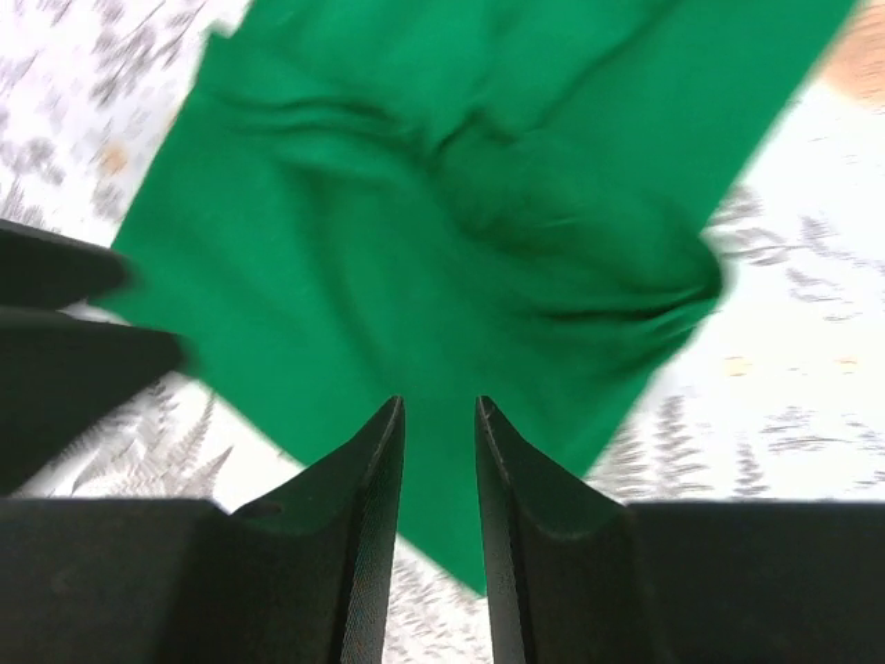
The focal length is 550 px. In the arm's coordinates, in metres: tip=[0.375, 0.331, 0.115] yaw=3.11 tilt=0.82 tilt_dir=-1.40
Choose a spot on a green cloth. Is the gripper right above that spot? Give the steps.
Green cloth: pixel (437, 204)
Where the gripper would land: (485, 367)
Error right in the image ≈ -0.021 m
Error up in the image ≈ 0.071 m
Image right, in the arm's axes = (cos(yaw), sin(yaw)) = (cos(3.11), sin(3.11)) = (-1.000, 0.032)
Image up, in the arm's axes = (-sin(yaw), cos(yaw)) = (-0.032, -1.000)
Move = error right × image right + error up × image up = -0.021 × (-1.000, 0.032) + 0.071 × (-0.032, -1.000) = (0.019, -0.072) m
Target = tip + move = (0.375, 0.331) + (0.019, -0.072) = (0.394, 0.259) m
Length of the move = √(0.019² + (-0.072)²) = 0.074 m
Lined up (within 0.02 m)? 0.074 ≥ 0.02, so no
